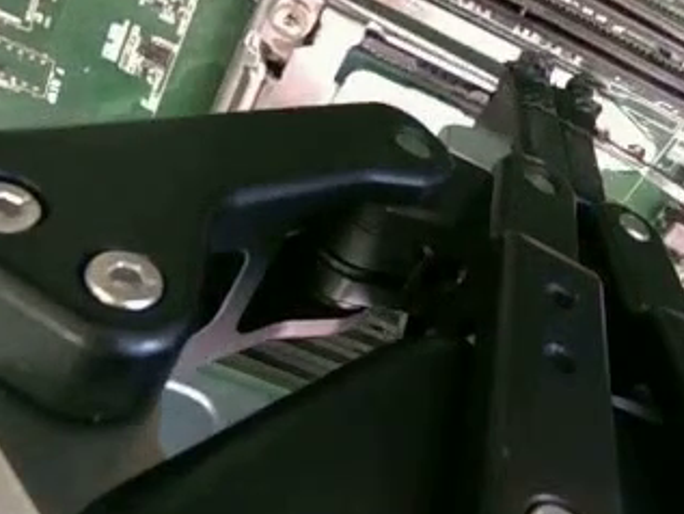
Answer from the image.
### Depth to the point at (29, 52), please. [metres] Round it. Digits only.
0.20

### Depth to the point at (477, 433), please. [metres] Round it. Digits only.
0.07

### Depth to the point at (48, 33), please. [metres] Round it. Digits only.
0.19

### Depth to the point at (490, 342), please. [metres] Round it. Digits only.
0.08

### Depth to the point at (128, 193), please. [metres] Round it. Digits only.
0.08

### Depth to the point at (678, 98), please. [metres] Round it. Digits only.
0.17

### In this picture, how far from the camera is the point at (184, 335)? [metres] Round it. Digits only.
0.08

